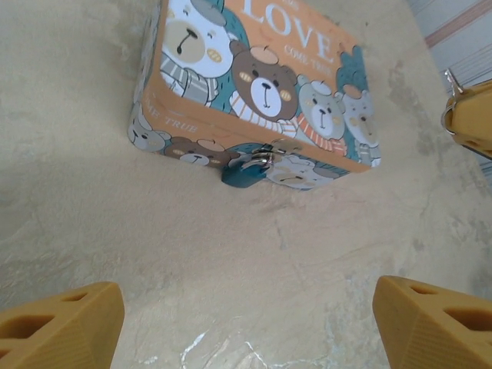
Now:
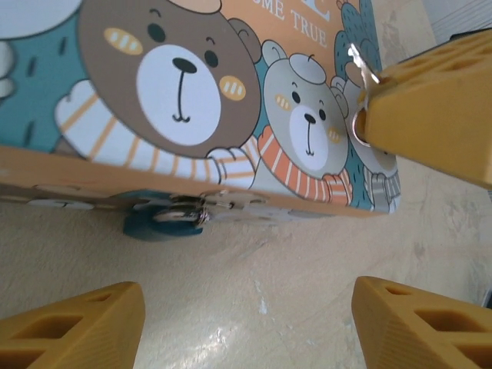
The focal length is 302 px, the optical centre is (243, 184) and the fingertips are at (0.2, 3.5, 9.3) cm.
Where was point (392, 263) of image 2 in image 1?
[390, 248]
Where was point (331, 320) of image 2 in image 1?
[334, 272]
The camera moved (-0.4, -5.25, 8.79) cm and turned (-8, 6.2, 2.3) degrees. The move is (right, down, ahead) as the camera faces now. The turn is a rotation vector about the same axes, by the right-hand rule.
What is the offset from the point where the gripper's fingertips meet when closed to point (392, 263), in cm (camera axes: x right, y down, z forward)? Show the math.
Match in image 1: (390, 248)
Lens distortion: small
Without the rotation = (390, 248) rotated by (8, -6.2, -2.3) degrees = (351, 198)
Parallax in y = 198 - 263 = -65 px
Pixels from centre = 198 - 184 = 14 px
Depth = (focal length * move down - pixels from centre * move ahead) / parallax = (302 * (-5.25) - 14 * 8.79) / (-65) = (-1585.5 - 123.06) / (-65) = -1708.56 / (-65) = 26.3 cm
Right of the camera = (x - centre x) * depth / focal length = (392 - 243) * 26.3 / 302 = 13.0 cm
Down from the camera = (y - centre y) * depth / focal length = (263 - 184) * 26.3 / 302 = 6.9 cm
From the fingertips = (right, down, depth) - fingertips = (13.0, 6.9, 26.3) - (0.2, 3.5, 9.3) = (12.8, 3.4, 17.0) cm
Between the fingers? no
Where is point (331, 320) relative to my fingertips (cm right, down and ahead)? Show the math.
Match in image 1: (334, 272)
Lens distortion: small
Without the rotation = (334, 272) rotated by (8, -6.2, -2.3) degrees = (300, 223)
Parallax in y = 223 - 320 = -97 px
Pixels from centre = 223 - 184 = 39 px
Depth = (focal length * move down - pixels from centre * move ahead) / parallax = (302 * (-5.25) - 39 * 8.79) / (-97) = (-1585.5 - 342.81) / (-97) = -1928.31 / (-97) = 19.9 cm
Right of the camera: about 5.9 cm
Down from the camera: about 9.1 cm
From the fingertips = (right, down, depth) - fingertips = (5.9, 9.1, 19.9) - (0.2, 3.5, 9.3) = (5.7, 5.6, 10.6) cm
Between the fingers? no
